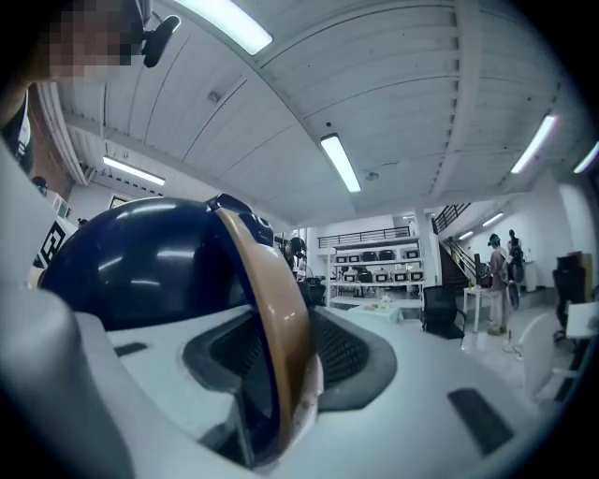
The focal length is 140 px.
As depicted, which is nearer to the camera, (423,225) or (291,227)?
(423,225)

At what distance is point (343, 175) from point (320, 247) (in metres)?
6.833

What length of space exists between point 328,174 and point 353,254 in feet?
5.519

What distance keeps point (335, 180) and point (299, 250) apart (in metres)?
1.453

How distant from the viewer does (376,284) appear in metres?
2.407

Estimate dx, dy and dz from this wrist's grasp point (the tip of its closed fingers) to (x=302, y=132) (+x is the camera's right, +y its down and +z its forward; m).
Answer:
(0.117, -1.205, 1.209)

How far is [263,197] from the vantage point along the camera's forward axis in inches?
121.22

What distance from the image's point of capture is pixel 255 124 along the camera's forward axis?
1398mm

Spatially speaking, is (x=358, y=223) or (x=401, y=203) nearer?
(x=401, y=203)

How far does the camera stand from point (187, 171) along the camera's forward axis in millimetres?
1969

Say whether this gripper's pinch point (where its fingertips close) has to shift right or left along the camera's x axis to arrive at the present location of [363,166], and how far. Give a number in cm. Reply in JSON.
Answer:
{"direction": "right", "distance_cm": 114.7}

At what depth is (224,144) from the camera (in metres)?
1.656

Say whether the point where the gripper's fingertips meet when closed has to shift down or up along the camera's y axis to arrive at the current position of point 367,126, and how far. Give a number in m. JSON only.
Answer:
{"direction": "up", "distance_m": 1.408}

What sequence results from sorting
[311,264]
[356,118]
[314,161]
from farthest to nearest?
[311,264] → [314,161] → [356,118]

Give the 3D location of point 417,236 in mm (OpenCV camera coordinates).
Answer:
(2458, -50, 2240)

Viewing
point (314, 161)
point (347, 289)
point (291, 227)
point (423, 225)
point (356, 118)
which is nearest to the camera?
point (356, 118)

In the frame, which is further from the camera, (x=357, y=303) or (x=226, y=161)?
(x=357, y=303)

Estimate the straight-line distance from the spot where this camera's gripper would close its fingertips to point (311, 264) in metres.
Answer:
7.703

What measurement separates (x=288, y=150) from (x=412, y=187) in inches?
99.43

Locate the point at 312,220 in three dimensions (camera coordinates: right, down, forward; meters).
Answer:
(0.559, -0.530, 4.008)

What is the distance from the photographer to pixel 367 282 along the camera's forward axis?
2582mm

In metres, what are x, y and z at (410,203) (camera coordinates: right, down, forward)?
(2.638, -0.792, 2.580)

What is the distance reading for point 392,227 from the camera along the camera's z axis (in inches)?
267.85

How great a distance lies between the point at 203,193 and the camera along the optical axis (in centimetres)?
282.7

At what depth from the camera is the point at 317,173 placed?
7.319ft

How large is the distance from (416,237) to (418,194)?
3.324ft

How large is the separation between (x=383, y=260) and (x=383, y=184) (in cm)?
146.8
